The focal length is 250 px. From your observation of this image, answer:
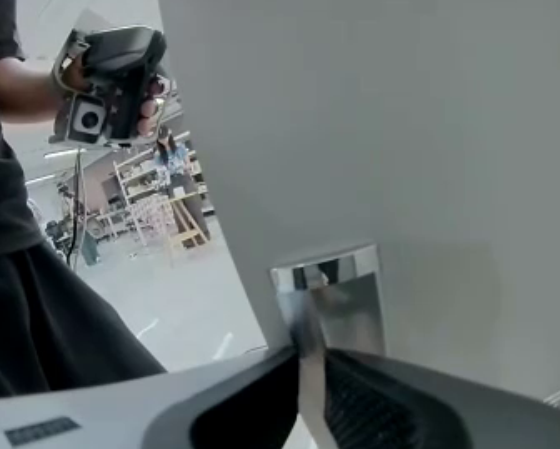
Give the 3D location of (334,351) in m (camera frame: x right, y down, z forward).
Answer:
(0.022, 0.053, 0.097)

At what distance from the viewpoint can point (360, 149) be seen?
0.094 metres

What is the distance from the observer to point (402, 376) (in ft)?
0.222

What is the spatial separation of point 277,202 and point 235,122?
38mm

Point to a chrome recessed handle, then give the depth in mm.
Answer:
[330,279], 96 mm

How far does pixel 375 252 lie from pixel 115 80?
0.259 meters

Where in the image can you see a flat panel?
(414,87)

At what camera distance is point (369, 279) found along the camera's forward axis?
0.096 m

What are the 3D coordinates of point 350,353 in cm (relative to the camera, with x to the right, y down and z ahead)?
(2.8, 5.3, 9.4)

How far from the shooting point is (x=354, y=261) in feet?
0.311

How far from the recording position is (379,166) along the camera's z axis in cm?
8.6

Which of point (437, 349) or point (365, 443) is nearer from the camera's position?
point (365, 443)

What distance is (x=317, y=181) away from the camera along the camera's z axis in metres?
0.097

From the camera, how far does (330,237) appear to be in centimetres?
9.9

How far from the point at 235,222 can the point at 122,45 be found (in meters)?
0.184

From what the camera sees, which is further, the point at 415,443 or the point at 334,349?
the point at 334,349

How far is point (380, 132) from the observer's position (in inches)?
3.02

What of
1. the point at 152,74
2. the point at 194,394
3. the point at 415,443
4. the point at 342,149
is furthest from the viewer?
the point at 152,74

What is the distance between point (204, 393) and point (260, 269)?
52 millimetres
